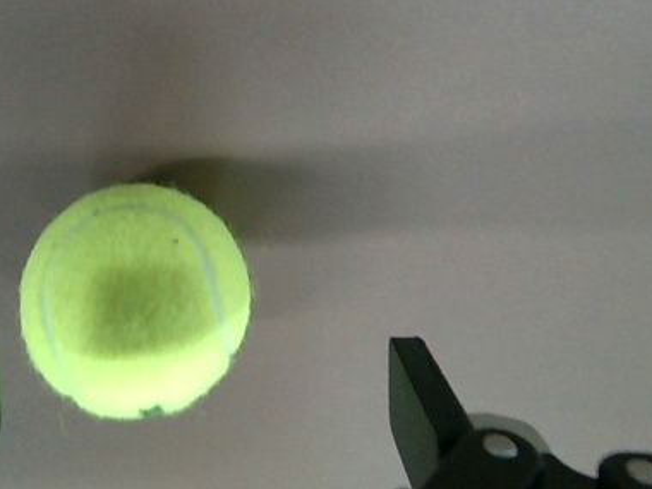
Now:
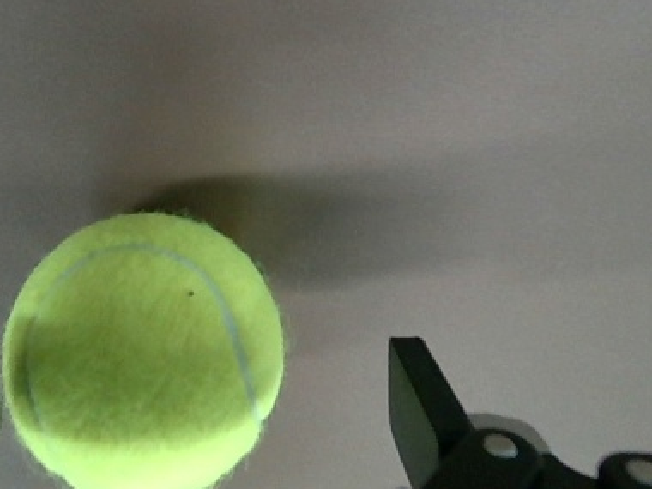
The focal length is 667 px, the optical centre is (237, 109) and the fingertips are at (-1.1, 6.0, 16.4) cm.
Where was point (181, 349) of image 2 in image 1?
[168, 282]
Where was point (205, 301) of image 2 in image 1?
[187, 247]
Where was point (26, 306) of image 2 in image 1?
[42, 253]
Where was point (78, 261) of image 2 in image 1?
[85, 217]
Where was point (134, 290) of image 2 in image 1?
[131, 237]
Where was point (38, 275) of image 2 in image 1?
[52, 229]
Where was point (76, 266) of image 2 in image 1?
[83, 221]
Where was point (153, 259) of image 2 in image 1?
[146, 215]
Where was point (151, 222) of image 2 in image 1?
[144, 189]
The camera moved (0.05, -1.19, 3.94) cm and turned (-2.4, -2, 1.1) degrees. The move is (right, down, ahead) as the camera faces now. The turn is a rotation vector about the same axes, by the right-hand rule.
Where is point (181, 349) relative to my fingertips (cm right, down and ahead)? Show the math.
In image 1: (168, 282)
Lens distortion: small
With the camera's turn undone = (168, 282) rotated by (2.4, 2, -1.1) degrees = (195, 253)
Disparity in y = 253 - 349 = -96 px
Pixels from centre = 253 - 109 = 144 px
Depth = (focal length * move down - pixels from centre * move ahead) / disparity = (667 * (-1.19) - 144 * 3.94) / (-96) = (-793.73 - 567.36) / (-96) = -1361.09 / (-96) = 14.2 cm
Right of the camera = (x - centre x) * depth / focal length = (181 - 237) * 14.2 / 667 = -1.2 cm
Down from the camera = (y - centre y) * depth / focal length = (349 - 109) * 14.2 / 667 = 5.1 cm
Offset = (right, down, depth) - fingertips = (-1.2, 5.1, 14.2) - (-1.1, 6.0, 16.4) = (-0.1, -0.9, -2.2) cm
Between the fingers? maybe
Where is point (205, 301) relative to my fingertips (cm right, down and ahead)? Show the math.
In image 1: (187, 247)
Lens distortion: small
With the camera's turn undone = (187, 247) rotated by (2.4, 2, -1.1) degrees = (213, 219)
Disparity in y = 219 - 301 = -82 px
Pixels from centre = 219 - 109 = 110 px
Depth = (focal length * move down - pixels from centre * move ahead) / disparity = (667 * (-1.19) - 110 * 3.94) / (-82) = (-793.73 - 433.4) / (-82) = -1227.13 / (-82) = 15.0 cm
Right of the camera = (x - centre x) * depth / focal length = (205 - 237) * 15.0 / 667 = -0.7 cm
Down from the camera = (y - centre y) * depth / focal length = (301 - 109) * 15.0 / 667 = 4.3 cm
Offset = (right, down, depth) - fingertips = (-0.7, 4.3, 15.0) - (-1.1, 6.0, 16.4) = (0.4, -1.7, -1.4) cm
Between the fingers? maybe
